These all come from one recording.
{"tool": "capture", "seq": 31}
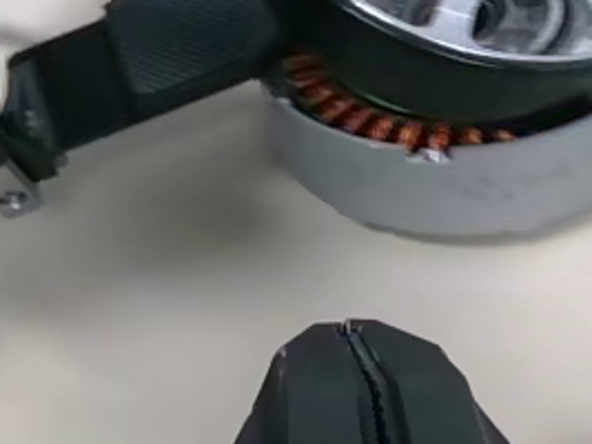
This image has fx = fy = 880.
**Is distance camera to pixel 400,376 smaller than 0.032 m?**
no

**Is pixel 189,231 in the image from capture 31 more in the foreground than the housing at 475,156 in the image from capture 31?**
no

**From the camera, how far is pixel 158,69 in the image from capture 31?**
about 0.165 m

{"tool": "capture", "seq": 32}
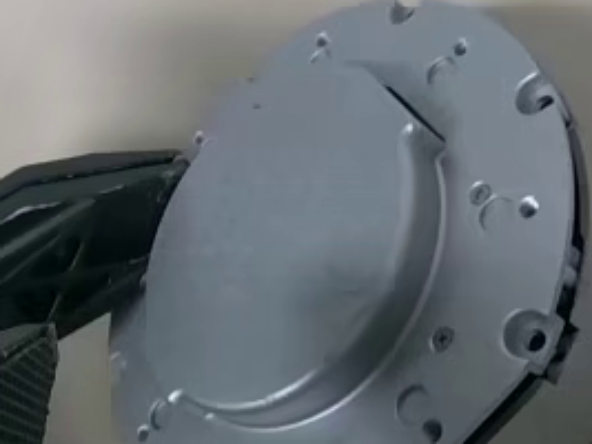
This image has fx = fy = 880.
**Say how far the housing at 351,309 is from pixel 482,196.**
about 0.023 m

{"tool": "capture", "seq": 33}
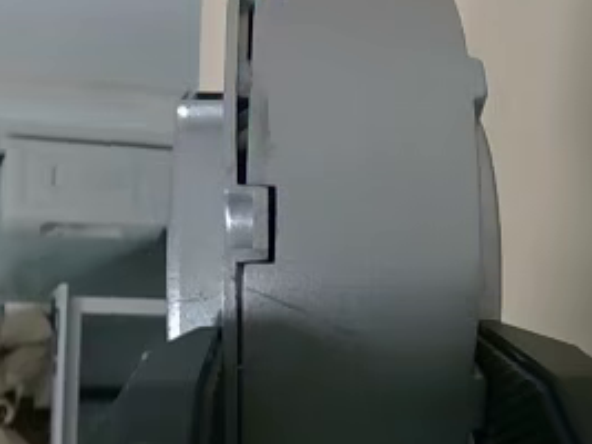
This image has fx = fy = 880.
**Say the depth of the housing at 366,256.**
about 0.088 m

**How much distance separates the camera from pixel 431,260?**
about 0.088 m

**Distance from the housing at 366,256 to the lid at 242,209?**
about 0.013 m

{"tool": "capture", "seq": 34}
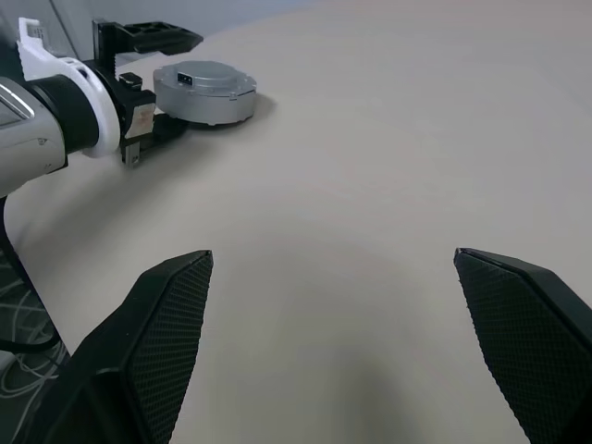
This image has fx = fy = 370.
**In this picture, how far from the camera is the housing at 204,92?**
about 0.310 m

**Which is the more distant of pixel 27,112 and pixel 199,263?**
pixel 27,112

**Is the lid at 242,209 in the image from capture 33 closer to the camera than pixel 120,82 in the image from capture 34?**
yes

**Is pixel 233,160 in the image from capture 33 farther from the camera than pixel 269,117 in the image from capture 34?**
no

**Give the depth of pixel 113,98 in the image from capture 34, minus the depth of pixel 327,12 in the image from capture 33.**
0.147 m

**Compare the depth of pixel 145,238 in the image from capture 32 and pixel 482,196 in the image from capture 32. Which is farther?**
pixel 145,238 in the image from capture 32

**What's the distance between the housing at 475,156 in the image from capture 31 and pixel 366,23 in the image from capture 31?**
about 0.031 m

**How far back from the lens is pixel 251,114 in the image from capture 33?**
about 0.094 m

